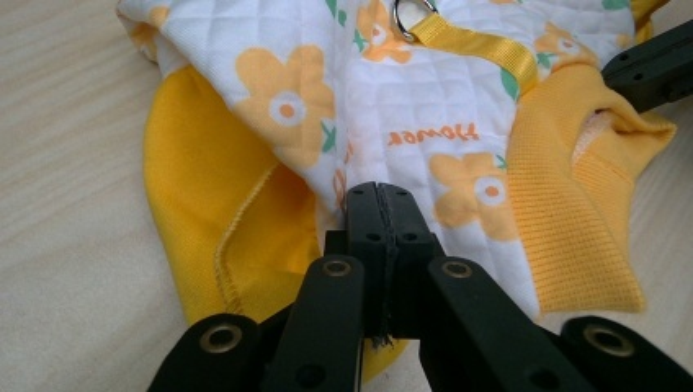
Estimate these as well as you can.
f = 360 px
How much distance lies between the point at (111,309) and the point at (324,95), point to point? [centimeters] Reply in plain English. Roughly 8.0 centimetres in a straight line.
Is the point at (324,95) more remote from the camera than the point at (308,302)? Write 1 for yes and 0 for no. 1
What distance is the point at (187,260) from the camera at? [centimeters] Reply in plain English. Around 8.6 centimetres.
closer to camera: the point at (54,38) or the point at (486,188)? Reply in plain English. The point at (486,188) sits closer.
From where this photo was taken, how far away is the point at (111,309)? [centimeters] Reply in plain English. Maybe 9.5 centimetres.
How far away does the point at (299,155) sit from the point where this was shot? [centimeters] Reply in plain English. Somewhere near 8.2 centimetres.
